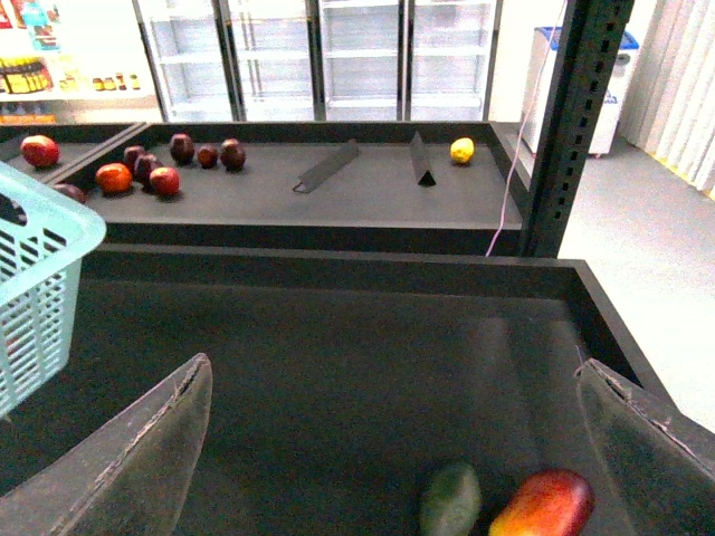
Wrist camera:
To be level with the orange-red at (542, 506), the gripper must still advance 17.6 centimeters.
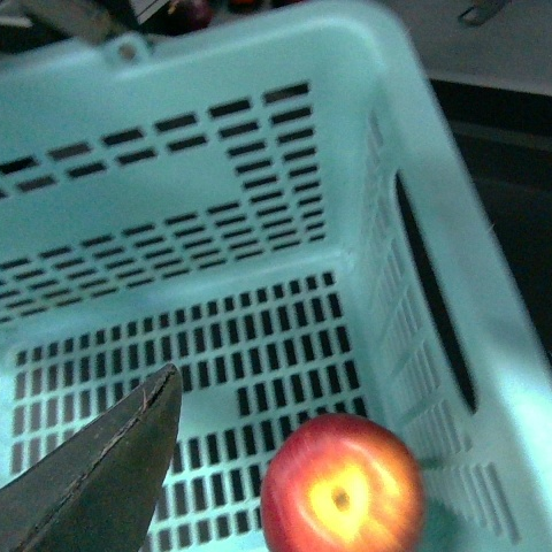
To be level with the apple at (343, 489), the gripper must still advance 5.8 centimeters.
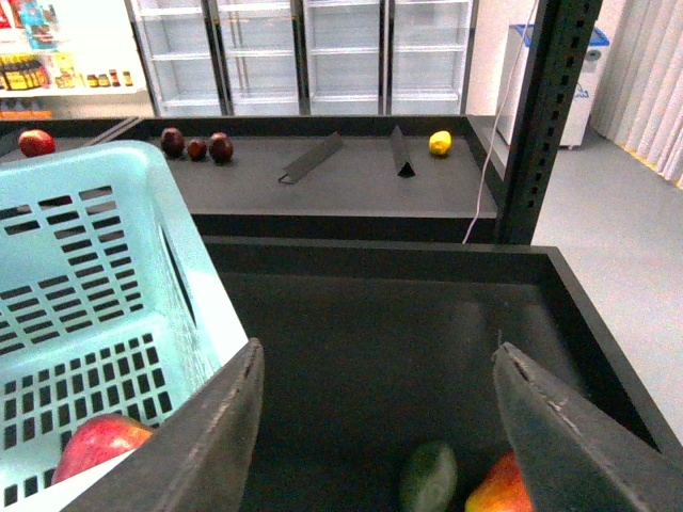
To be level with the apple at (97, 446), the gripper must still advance 10.8 centimeters.
